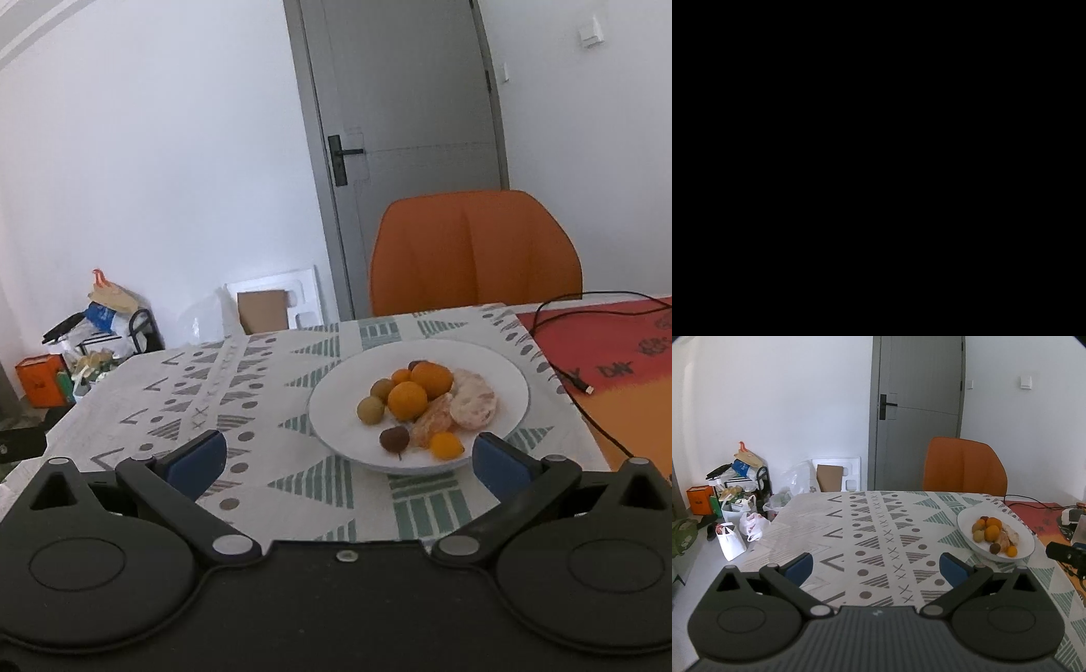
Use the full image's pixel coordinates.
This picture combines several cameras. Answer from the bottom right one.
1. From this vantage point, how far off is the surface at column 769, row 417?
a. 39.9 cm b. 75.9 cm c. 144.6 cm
c.
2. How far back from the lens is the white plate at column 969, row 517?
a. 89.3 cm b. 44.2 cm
b.
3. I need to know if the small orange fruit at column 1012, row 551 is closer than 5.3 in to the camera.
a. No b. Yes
a.
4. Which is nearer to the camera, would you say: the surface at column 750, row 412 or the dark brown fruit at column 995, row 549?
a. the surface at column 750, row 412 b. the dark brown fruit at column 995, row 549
b.
